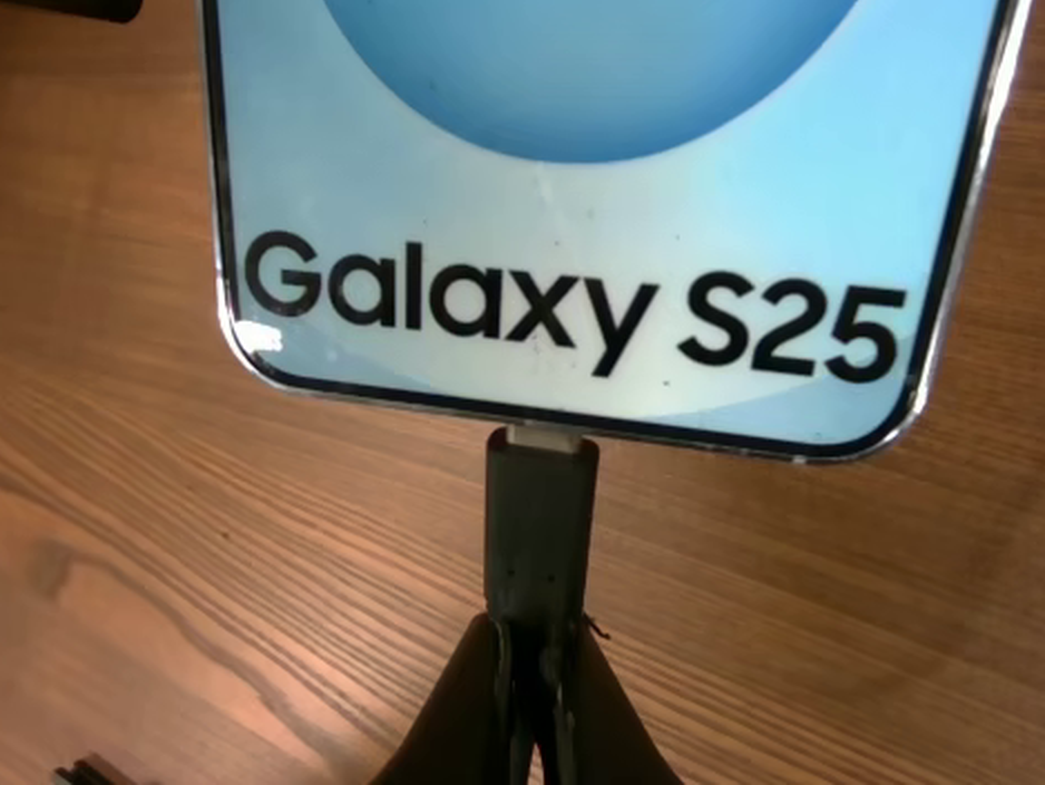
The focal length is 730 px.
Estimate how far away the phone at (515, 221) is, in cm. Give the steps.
Physical size ≈ 7.2 cm
Endpoints: (217, 221), (970, 221)
Apparent size = 970 - 217 = 753 px
Depth = focal length · physical size / apparent size = 730 · 7.2 / 753 = 7.0 cm
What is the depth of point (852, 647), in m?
0.305
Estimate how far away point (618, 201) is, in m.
0.067
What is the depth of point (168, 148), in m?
0.516
